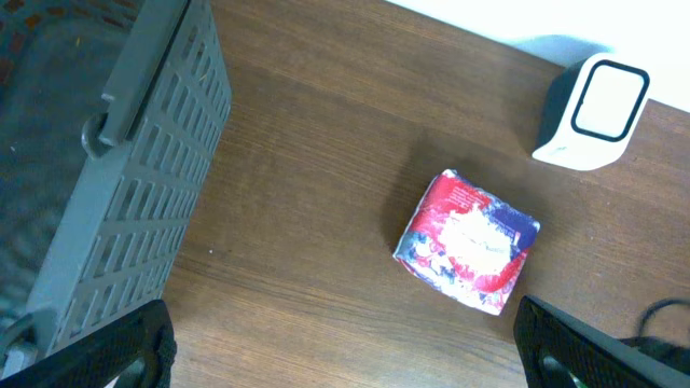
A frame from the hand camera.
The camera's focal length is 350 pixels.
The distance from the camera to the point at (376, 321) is 435 mm.
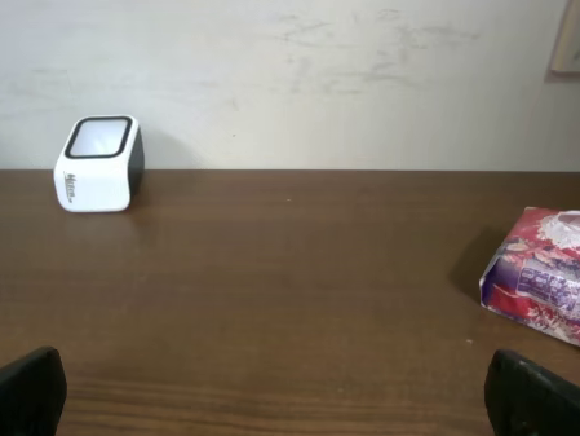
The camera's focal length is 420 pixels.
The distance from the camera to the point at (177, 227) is 487 mm.
